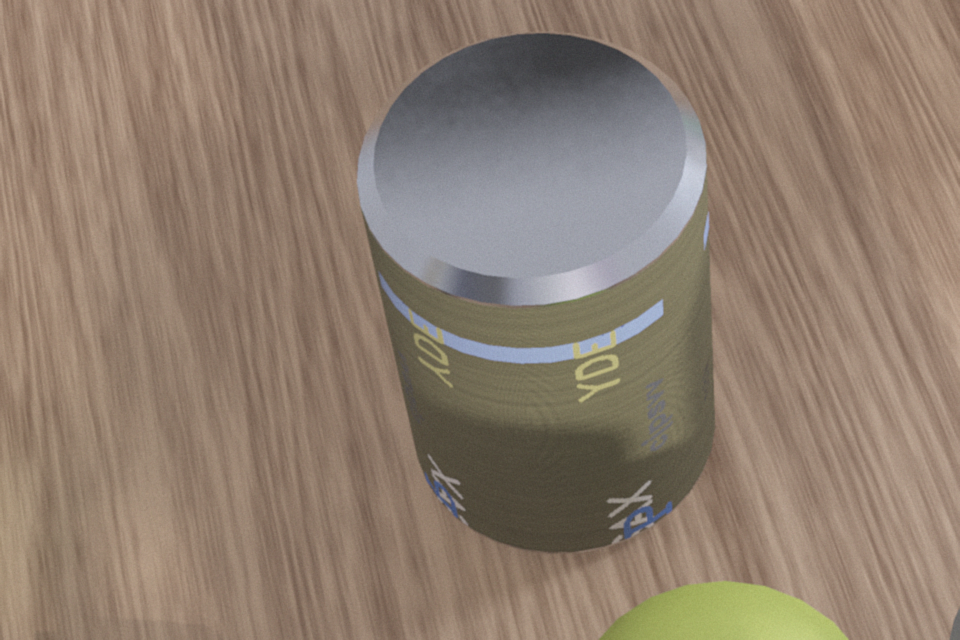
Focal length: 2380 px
Operator: What is the distance between the camera and the can seen at (546, 285) (cm)?
Robot: 48.0
Operator: Straight-line distance, the point at (542, 263) to the can seen at (546, 285) (cm)?
Robot: 0.5
Operator: camera to the point at (681, 517) distance pls
Give it in cm.
Robot: 57.1
Operator: Tell me the distance from the viewpoint to the point at (387, 408). Give it in cm.
Robot: 59.7
